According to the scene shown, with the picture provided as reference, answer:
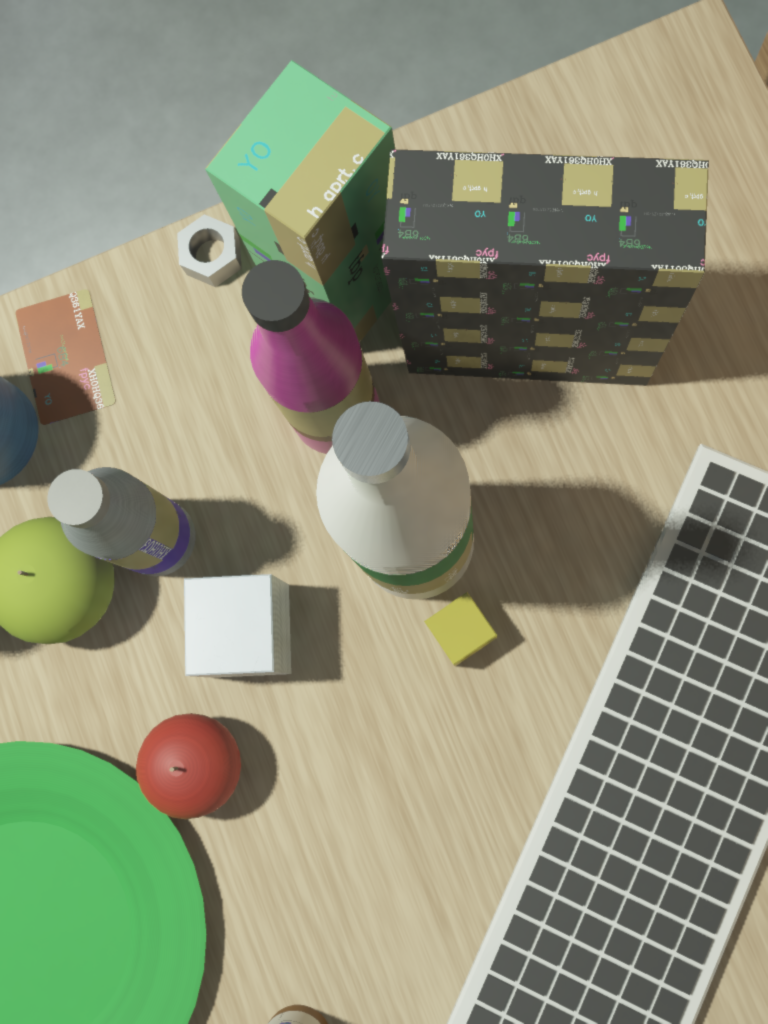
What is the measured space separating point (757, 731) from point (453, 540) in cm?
25.9

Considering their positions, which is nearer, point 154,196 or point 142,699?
point 142,699

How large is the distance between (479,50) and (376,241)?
1.146m

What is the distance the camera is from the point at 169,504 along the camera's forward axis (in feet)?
2.341

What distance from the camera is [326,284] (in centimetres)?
64.7

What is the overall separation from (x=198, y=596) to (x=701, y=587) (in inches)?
12.16

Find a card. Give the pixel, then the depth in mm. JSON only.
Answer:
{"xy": [65, 357], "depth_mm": 791}

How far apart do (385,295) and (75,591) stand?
0.899 ft

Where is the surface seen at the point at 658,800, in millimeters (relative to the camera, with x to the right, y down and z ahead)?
(166, 174, 695)

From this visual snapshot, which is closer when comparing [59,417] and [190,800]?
[190,800]

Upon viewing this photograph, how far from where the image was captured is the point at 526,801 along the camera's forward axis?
718 millimetres

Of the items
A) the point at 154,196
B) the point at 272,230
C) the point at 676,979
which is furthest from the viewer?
the point at 154,196

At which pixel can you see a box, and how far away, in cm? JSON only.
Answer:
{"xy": [542, 262], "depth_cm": 56.0}

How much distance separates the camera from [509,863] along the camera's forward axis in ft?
2.339

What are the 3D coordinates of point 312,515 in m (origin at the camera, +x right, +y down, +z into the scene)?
(-0.047, 0.002, 0.759)

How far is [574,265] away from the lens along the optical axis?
0.558 meters

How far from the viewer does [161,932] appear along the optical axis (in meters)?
0.714

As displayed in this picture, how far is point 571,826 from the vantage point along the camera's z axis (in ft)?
2.287

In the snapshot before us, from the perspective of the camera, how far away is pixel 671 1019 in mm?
675
